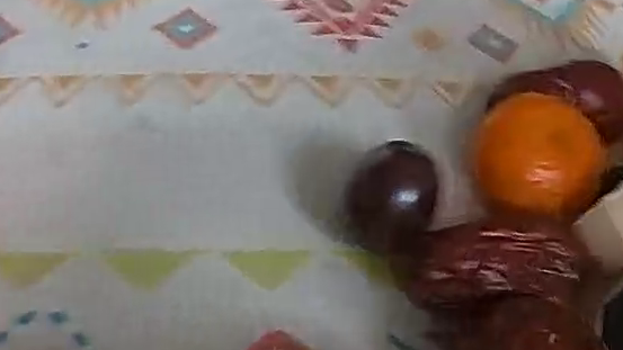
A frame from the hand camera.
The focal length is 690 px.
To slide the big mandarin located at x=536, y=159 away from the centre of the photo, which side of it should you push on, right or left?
left
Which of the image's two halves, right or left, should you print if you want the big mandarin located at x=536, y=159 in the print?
right
